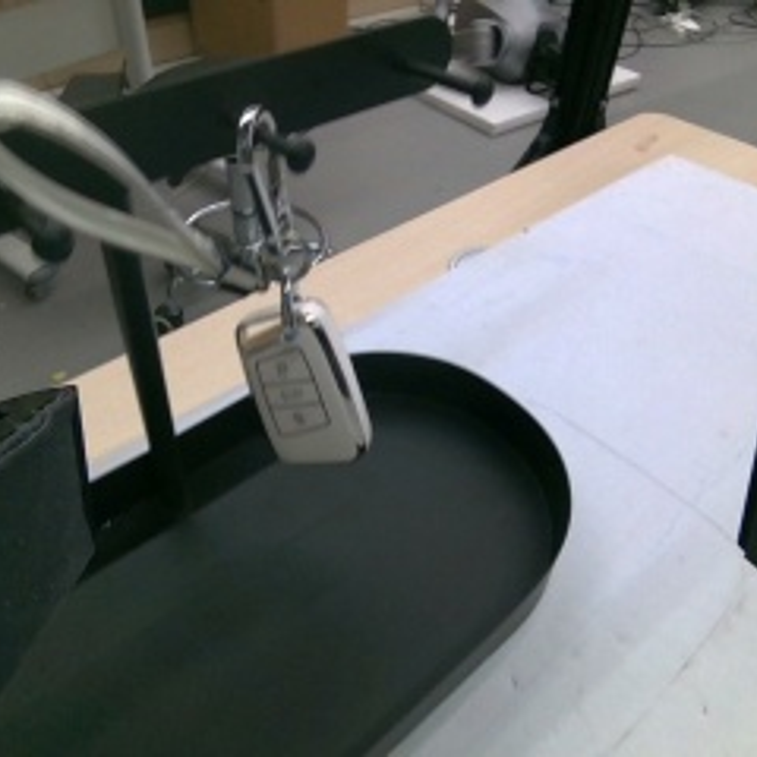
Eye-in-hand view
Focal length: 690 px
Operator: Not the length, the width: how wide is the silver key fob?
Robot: 3.7 centimeters
